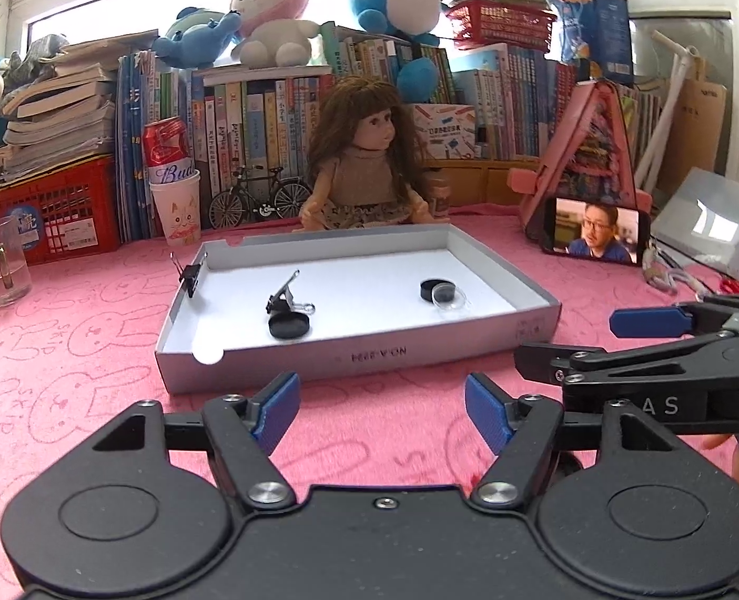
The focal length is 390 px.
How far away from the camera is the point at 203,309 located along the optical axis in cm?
34.6

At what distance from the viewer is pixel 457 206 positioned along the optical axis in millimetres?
670

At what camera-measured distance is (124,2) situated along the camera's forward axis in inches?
20.83

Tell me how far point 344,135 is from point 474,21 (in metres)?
0.398

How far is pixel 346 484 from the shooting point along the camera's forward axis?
190 millimetres

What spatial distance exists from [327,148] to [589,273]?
387 mm

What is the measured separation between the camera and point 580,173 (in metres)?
0.486

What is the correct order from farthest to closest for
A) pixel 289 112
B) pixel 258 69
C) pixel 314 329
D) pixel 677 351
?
1. pixel 289 112
2. pixel 258 69
3. pixel 314 329
4. pixel 677 351

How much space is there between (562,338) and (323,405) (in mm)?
210

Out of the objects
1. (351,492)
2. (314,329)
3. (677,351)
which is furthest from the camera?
(314,329)

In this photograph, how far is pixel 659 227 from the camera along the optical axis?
0.560 m

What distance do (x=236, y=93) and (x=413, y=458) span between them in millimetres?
584

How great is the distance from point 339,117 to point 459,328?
0.348 meters

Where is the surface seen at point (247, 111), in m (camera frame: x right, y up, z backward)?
(-0.203, 0.306, -0.567)

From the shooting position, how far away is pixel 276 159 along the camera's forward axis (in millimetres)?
609

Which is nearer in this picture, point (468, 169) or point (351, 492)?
point (351, 492)

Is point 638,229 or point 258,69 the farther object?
point 258,69

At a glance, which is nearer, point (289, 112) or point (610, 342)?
point (610, 342)

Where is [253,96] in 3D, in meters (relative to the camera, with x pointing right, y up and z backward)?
(-0.193, 0.329, -0.559)

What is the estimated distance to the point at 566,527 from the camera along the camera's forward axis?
4.7cm

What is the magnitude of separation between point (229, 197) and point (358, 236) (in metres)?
0.258

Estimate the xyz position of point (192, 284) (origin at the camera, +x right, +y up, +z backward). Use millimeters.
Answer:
(-165, 13, -339)

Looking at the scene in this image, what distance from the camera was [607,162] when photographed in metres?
0.470
